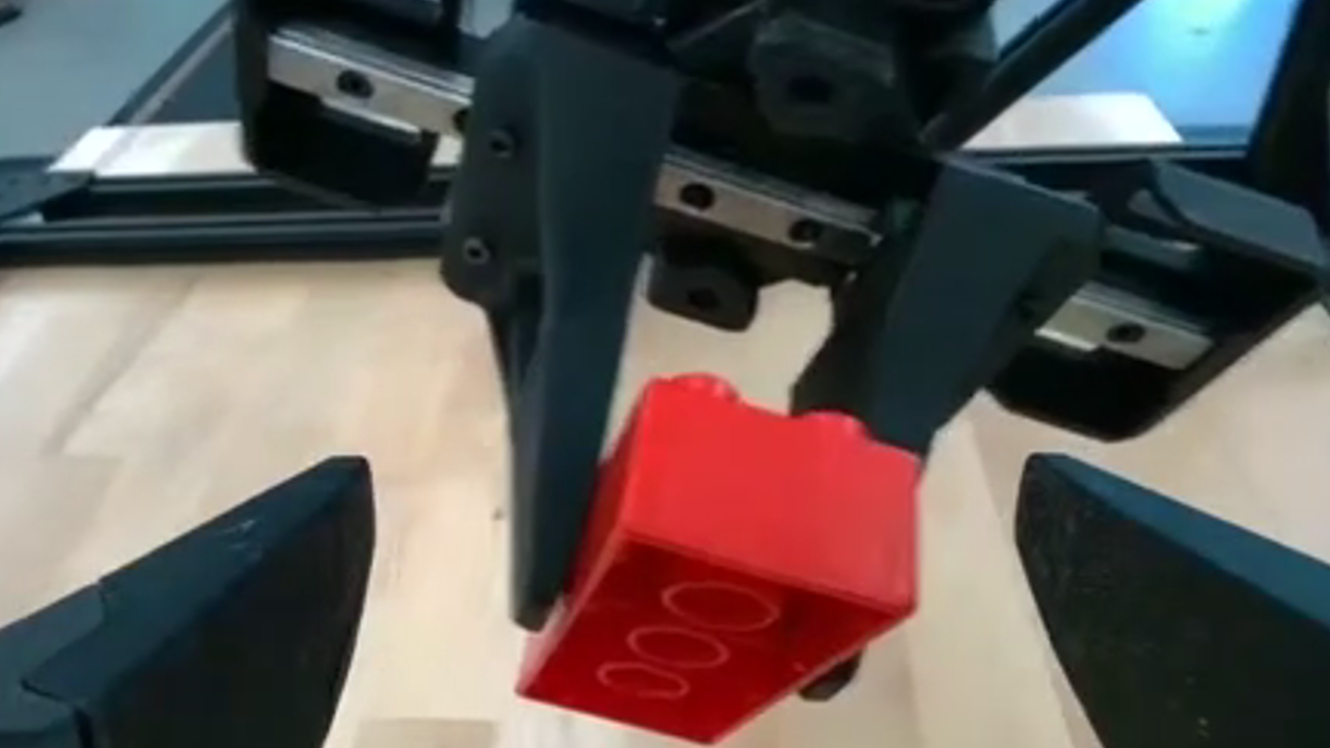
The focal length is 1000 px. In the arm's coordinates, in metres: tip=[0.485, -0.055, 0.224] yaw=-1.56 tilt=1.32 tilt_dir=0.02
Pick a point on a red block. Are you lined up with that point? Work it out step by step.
Red block: at (734, 564)
Spot straight below the gripper: (694, 518)
Gap right in the image ≈ 0.004 m
Gap up in the image ≈ -0.008 m
Image right, in the arm's axes = (cos(yaw), sin(yaw)) = (cos(-1.56), sin(-1.56)) = (0.011, -1.000)
Image up, in the arm's axes = (-sin(yaw), cos(yaw)) = (1.000, 0.011)
Move = gap right × image right + gap up × image up = 0.004 × (0.011, -1.000) + (-0.008) × (1.000, 0.011) = (-0.008, -0.004) m
New position = tip + move = (0.485, -0.055) + (-0.008, -0.004) = (0.477, -0.059) m
Distance to move = √((-0.008)² + (-0.004)²) = 0.009 m
Lined up (within 0.02 m)? 0.009 < 0.02, so yes
